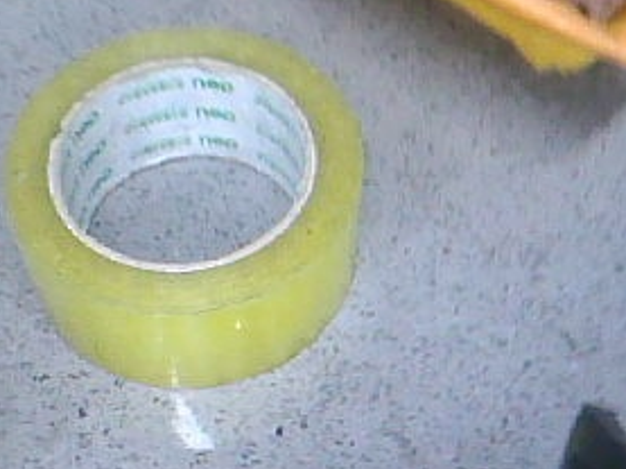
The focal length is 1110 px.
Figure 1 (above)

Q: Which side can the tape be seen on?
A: left
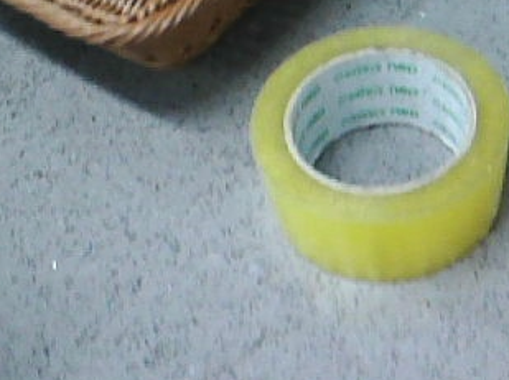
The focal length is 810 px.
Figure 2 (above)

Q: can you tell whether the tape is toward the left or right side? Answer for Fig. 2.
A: right
